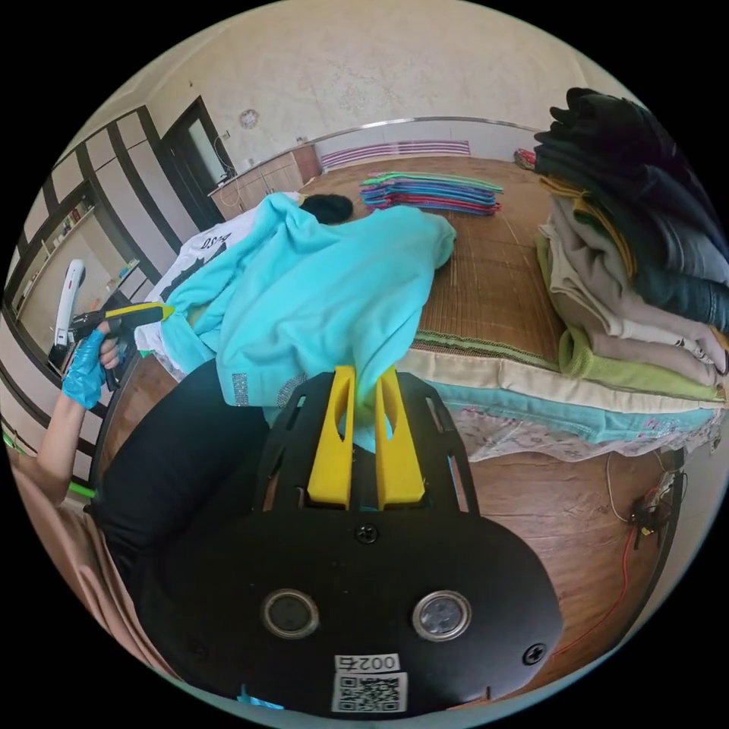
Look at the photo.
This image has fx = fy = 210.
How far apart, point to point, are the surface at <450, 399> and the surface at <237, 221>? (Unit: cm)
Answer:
Around 104.8 centimeters.
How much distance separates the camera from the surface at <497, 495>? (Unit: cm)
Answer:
Around 60.4 centimeters.
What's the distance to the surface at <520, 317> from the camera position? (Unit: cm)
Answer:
Around 26.0 centimeters.
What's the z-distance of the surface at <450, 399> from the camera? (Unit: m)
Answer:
Around 0.253 meters.
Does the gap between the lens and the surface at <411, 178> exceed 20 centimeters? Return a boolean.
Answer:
True
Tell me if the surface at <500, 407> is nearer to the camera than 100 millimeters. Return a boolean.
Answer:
False
